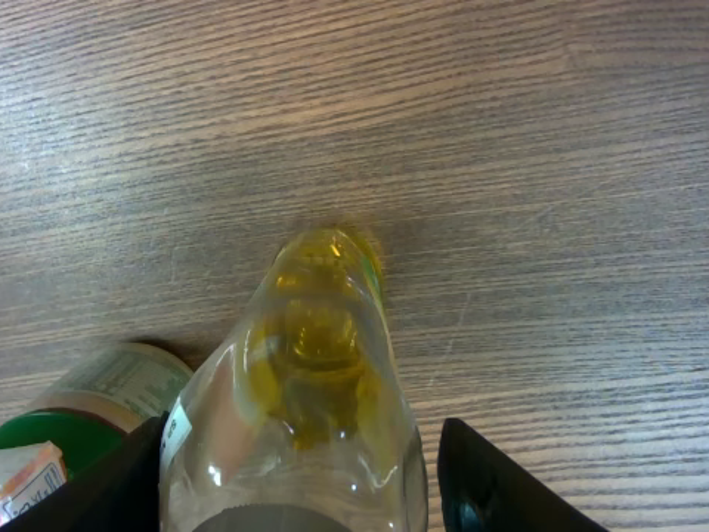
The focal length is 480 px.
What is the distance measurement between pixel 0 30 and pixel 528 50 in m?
0.201

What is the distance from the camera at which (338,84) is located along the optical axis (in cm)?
18.0

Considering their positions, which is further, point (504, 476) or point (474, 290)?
point (474, 290)

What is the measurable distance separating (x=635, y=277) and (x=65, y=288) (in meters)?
0.237

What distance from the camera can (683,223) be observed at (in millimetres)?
193

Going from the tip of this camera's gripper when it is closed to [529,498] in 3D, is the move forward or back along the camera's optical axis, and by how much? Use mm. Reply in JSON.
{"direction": "back", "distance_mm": 29}

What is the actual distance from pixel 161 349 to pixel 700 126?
226 mm

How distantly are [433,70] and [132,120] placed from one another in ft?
0.386

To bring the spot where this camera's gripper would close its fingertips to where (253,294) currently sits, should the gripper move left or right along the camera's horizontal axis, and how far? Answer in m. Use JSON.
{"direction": "left", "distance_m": 0.032}

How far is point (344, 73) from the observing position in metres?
0.179

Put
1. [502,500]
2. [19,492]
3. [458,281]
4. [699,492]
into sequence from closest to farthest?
[502,500] → [19,492] → [458,281] → [699,492]

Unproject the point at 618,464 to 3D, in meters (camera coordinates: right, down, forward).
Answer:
(0.113, 0.086, 0.219)

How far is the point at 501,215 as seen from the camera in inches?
7.56

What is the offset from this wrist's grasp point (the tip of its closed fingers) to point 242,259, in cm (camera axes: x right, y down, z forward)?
(-3.7, -3.7, 10.2)

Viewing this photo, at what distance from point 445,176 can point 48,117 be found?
6.33 inches

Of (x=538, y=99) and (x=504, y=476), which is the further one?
(x=538, y=99)

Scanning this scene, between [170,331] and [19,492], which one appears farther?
[170,331]

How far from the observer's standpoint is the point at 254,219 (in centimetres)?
19.2

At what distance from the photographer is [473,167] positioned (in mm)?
187

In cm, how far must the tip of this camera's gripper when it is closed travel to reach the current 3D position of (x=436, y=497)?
15.5

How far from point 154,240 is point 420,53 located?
128 millimetres

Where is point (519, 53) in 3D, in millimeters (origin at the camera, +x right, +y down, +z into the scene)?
(58, -76, 178)

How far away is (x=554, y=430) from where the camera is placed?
0.705 feet

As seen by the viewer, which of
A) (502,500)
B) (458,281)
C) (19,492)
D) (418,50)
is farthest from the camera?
(458,281)

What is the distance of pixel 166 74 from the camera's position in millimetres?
178

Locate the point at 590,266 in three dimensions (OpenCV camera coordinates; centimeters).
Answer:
(9.1, 0.0, 19.7)

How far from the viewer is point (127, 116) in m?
0.181
